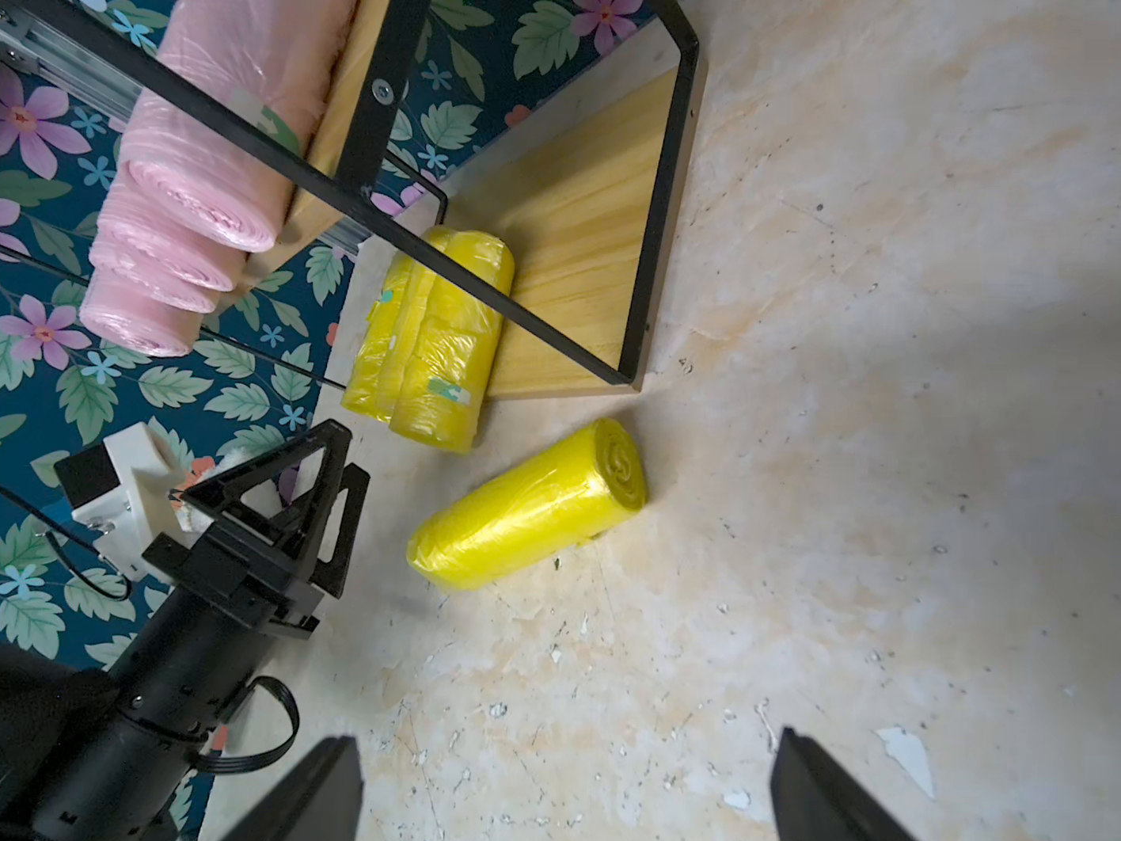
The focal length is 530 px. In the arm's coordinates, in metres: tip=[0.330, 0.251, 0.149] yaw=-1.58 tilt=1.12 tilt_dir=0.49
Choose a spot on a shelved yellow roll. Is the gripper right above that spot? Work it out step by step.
Shelved yellow roll: at (359, 401)
Going straight down, the gripper lands at: (838, 755)
Error right in the image ≈ -0.292 m
Error up in the image ≈ 0.230 m
Image right, in the arm's axes = (cos(yaw), sin(yaw)) = (cos(-1.58), sin(-1.58)) = (-0.009, -1.000)
Image up, in the arm's axes = (-sin(yaw), cos(yaw)) = (1.000, -0.009)
Move = error right · image right + error up · image up = -0.292 · (-0.009, -1.000) + 0.230 · (1.000, -0.009) = (0.233, 0.290) m
Goal = tip + move = (0.330, 0.251) + (0.233, 0.290) = (0.563, 0.541) m
Length of the move = √(0.233² + 0.290²) = 0.372 m
Lined up (within 0.02 m)? 0.372 ≥ 0.02, so no
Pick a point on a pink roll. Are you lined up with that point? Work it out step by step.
Pink roll: at (127, 318)
Going straight down, the gripper lands at: (838, 755)
Error right in the image ≈ -0.239 m
Error up in the image ≈ 0.186 m
Image right, in the arm's axes = (cos(yaw), sin(yaw)) = (cos(-1.58), sin(-1.58)) = (-0.009, -1.000)
Image up, in the arm's axes = (-sin(yaw), cos(yaw)) = (1.000, -0.009)
Move = error right · image right + error up · image up = -0.239 · (-0.009, -1.000) + 0.186 · (1.000, -0.009) = (0.188, 0.237) m
Goal = tip + move = (0.330, 0.251) + (0.188, 0.237) = (0.518, 0.488) m
Length of the move = √(0.188² + 0.237²) = 0.303 m
Lined up (within 0.02 m)? 0.303 ≥ 0.02, so no
